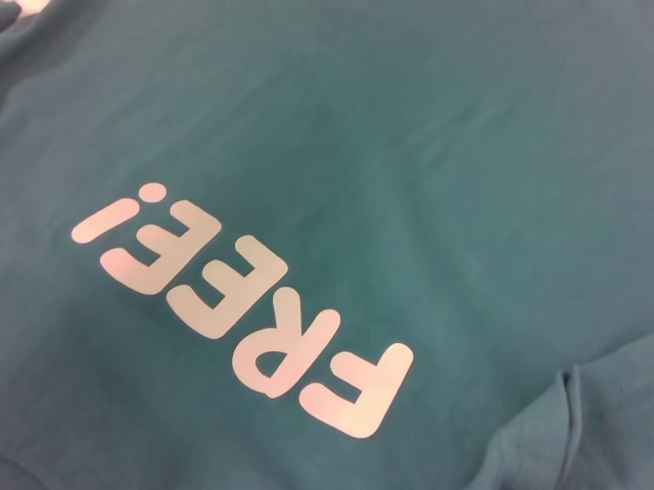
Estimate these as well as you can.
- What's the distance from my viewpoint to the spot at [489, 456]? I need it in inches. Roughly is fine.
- ~10 inches
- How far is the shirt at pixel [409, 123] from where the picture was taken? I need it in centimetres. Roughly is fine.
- ~37 centimetres
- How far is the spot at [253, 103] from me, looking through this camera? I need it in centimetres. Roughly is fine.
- ~37 centimetres
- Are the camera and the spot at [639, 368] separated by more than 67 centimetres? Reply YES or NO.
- NO
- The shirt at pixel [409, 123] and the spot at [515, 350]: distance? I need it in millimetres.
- ~155 millimetres
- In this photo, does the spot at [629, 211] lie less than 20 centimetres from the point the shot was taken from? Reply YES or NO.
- NO
